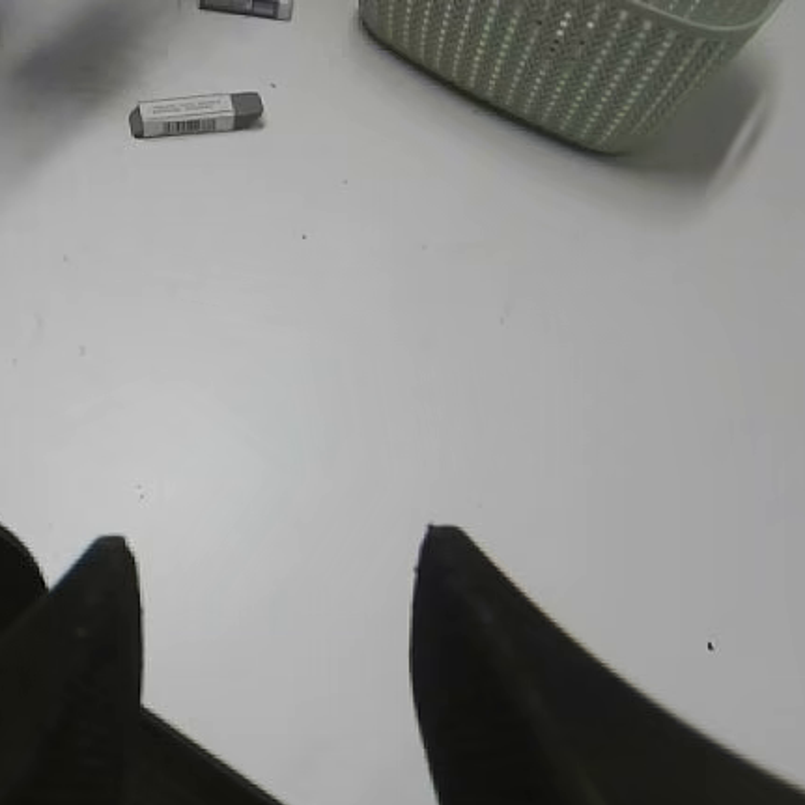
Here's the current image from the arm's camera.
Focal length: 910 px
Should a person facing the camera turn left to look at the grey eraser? no
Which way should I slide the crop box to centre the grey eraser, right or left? left
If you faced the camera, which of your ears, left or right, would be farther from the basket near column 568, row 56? right
